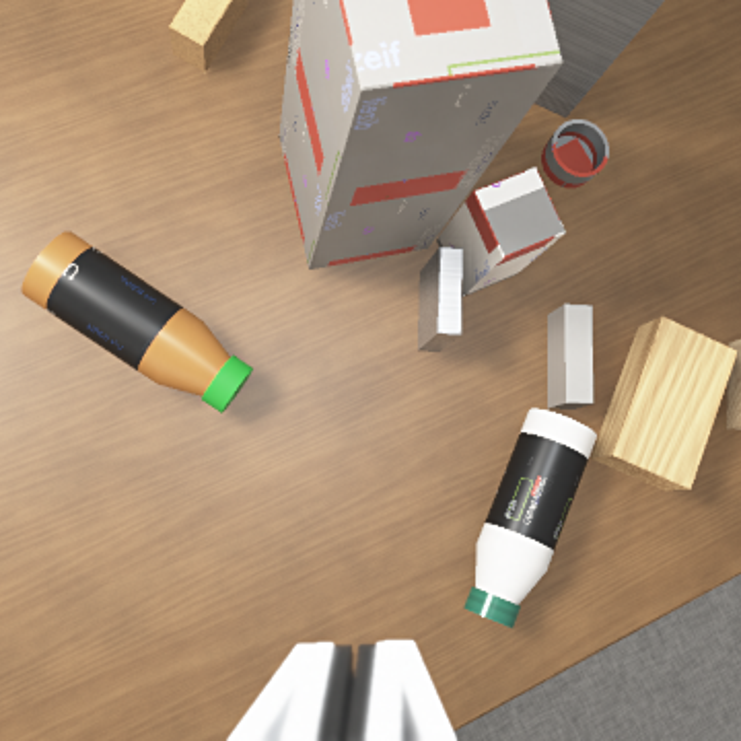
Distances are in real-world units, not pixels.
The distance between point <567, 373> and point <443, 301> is 9 cm.
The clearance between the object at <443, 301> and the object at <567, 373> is 7 cm.
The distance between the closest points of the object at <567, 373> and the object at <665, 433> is 2 cm.
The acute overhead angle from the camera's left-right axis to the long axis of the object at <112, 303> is 34 degrees.
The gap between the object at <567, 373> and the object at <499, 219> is 3 cm.
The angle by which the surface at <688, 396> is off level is 0 degrees.
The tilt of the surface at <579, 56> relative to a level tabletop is 90 degrees.
